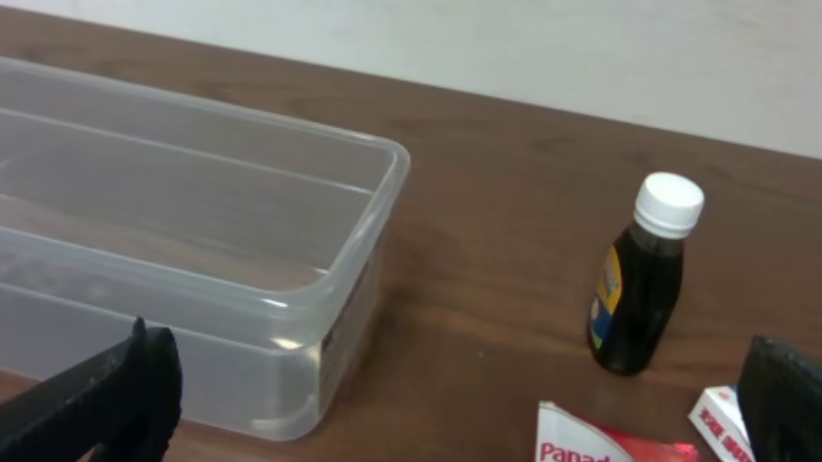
Question: Check the distance from my fingertips to the bottle near (640, 280).
[A] 215 mm
[B] 401 mm
Answer: [A] 215 mm

Question: Distance from the end of the fingers to the white cap near (670, 198), please.
[A] 294 mm
[B] 204 mm
Answer: [B] 204 mm

Question: does the tool need to go right to center on the container near (116, 200)
[A] Yes
[B] No
Answer: [B] No

Question: Would a 100 mm advance of the TCP along its approach vector fall short of the container near (116, 200)?
[A] Yes
[B] No
Answer: [A] Yes

